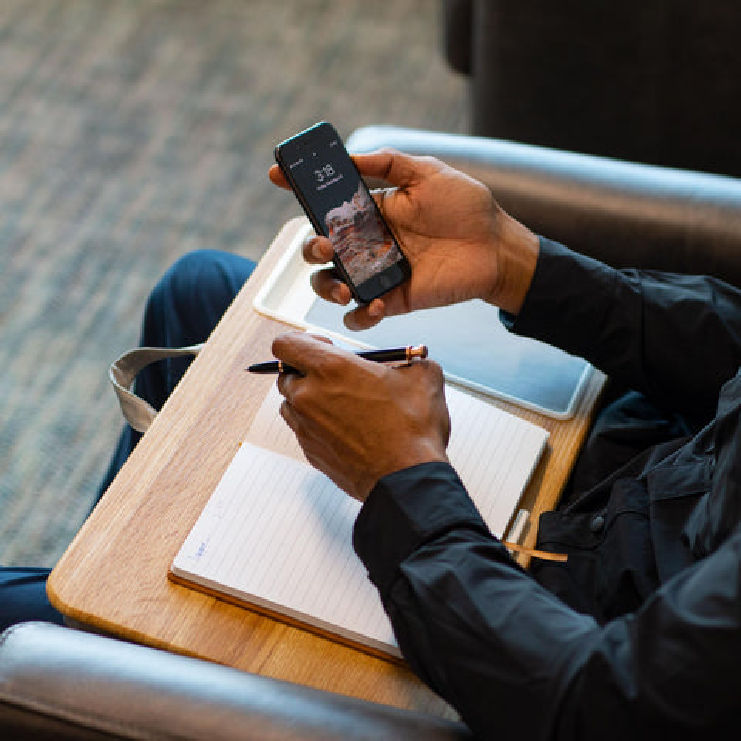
Longest side of the black pen at pixel <363, 354> — how long (cm)?
Answer:
Maybe 13.2 cm.
How long is the smartphone, measured along its longest visible side (cm)?
Answer:
It comes to about 14.0 cm.
Test: the notebook at pixel <315, 521> width greater than 12 cm? Return a boolean.
Answer:
True
Estimate the camera's range to the black pen at pixel <363, 354>. [cm]
Answer:
98.5 cm, roughly.
